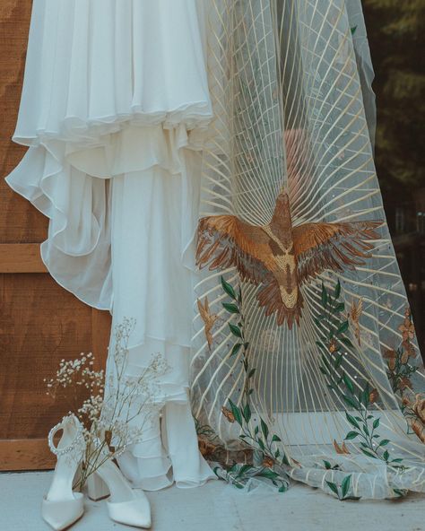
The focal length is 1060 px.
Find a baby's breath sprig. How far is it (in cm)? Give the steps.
Position in the image: (109, 404)
Edge pixels: (81, 488), (129, 319)
Span in pixels = sqrt((129 - 81)^2 + (488 - 319)^2) = 176 px
Real span ≈ 35.0 cm
Distance = focal length * real span / span in pixels = 1060 * 35.0 / 176 = 210.8 cm
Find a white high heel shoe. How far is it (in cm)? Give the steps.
Position in the image: (119, 496)
Edge pixels: (95, 472), (149, 526)
Span in pixels = sqrt((149 - 95)^2 + (526 - 472)^2) = 76 px
Real span ≈ 14.7 cm
Distance = focal length * real span / span in pixels = 1060 * 14.7 / 76 = 205.0 cm
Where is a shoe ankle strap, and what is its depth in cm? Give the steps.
Position in the image: (73, 441)
Edge pixels: (56, 455), (77, 419)
Span in pixels = sqrt((77 - 56)^2 + (455 - 419)^2) = 42 px
Real span ≈ 8.1 cm
Distance = focal length * real span / span in pixels = 1060 * 8.1 / 42 = 204.4 cm
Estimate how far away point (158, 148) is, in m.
2.11
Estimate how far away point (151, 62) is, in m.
2.07
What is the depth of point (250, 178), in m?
2.21
